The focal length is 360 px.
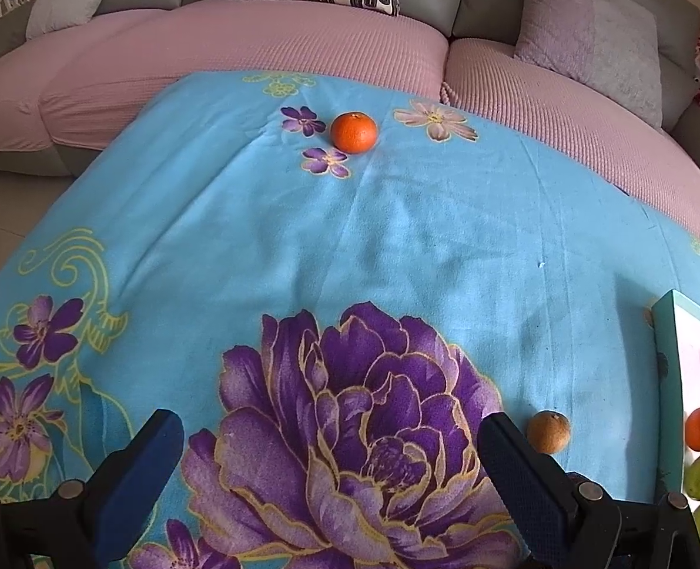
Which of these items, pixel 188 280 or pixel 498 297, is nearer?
pixel 188 280

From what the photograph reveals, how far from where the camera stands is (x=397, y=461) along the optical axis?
0.528 ft

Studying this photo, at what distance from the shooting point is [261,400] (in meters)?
0.168

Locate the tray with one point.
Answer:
(668,394)

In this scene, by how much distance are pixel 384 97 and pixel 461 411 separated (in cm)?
32.3

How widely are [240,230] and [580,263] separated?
0.272 meters

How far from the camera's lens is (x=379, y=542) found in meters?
0.137

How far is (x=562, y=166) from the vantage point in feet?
1.132

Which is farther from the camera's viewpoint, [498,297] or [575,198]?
[575,198]

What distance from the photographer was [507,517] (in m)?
0.150

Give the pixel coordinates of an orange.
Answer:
(354, 132)

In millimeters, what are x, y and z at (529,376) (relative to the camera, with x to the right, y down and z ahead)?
(112, 55, 199)

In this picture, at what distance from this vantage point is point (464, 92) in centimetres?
47.3

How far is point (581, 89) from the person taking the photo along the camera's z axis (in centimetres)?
55.2

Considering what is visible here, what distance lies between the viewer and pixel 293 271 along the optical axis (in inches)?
8.46

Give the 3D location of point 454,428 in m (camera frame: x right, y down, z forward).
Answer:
(0.056, 0.075, 0.175)

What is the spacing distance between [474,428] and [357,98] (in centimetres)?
32.7

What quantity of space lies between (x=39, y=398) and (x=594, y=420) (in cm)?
34.3

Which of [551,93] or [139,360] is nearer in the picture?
[139,360]
